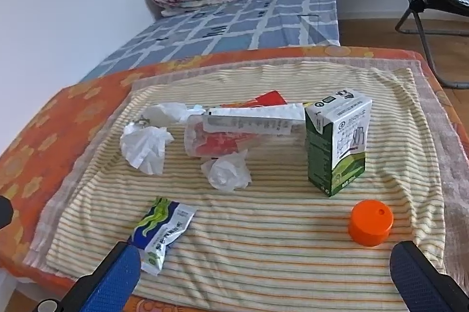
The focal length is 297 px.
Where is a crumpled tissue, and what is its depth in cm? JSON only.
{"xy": [226, 173], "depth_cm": 34.6}
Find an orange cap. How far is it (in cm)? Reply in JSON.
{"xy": [370, 223], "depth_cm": 27.6}
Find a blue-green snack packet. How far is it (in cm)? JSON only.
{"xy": [162, 232], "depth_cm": 31.5}
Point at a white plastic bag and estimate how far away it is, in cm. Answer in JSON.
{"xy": [147, 146], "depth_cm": 37.9}
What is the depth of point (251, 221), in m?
0.326
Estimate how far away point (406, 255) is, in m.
0.095
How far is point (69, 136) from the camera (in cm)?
59.0
